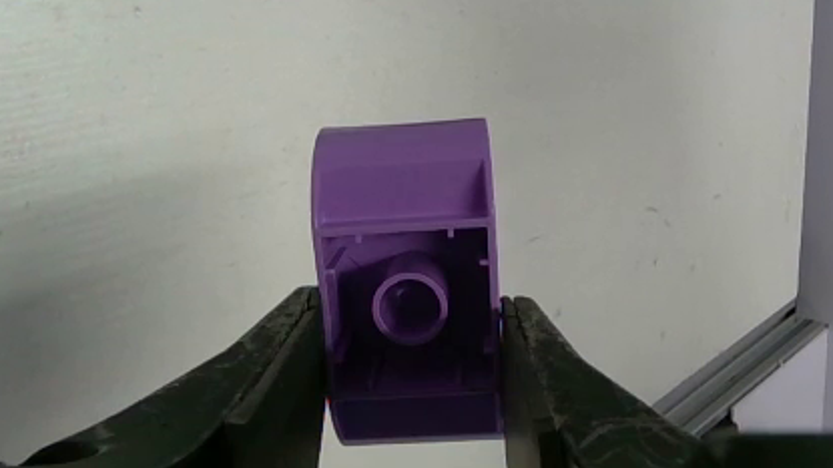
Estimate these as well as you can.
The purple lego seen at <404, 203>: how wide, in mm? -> Roughly 31 mm.
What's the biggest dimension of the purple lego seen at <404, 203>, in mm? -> Roughly 57 mm.
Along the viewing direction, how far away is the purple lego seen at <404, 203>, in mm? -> Roughly 135 mm.
